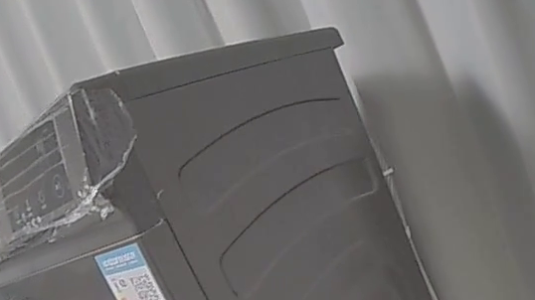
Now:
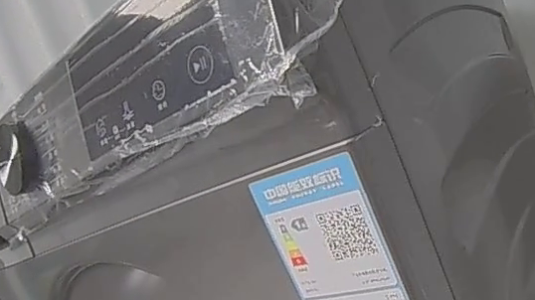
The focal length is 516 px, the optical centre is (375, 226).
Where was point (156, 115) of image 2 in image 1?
[41, 211]
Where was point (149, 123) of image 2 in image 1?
[39, 215]
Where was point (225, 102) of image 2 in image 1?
[71, 211]
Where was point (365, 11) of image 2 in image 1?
[158, 147]
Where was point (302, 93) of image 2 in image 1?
[106, 210]
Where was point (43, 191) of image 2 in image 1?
out of view
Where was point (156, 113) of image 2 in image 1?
[41, 210]
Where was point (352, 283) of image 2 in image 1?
out of view
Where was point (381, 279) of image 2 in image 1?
out of view
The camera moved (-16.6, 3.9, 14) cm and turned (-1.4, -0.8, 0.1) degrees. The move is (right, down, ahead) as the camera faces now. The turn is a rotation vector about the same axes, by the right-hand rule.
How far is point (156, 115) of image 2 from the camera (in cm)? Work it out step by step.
In image 1: (41, 211)
Lens distortion: too large to triangulate
Depth ≈ 27.1 cm
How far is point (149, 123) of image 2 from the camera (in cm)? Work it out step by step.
In image 1: (39, 215)
Lens distortion: too large to triangulate
Depth ≈ 27.6 cm
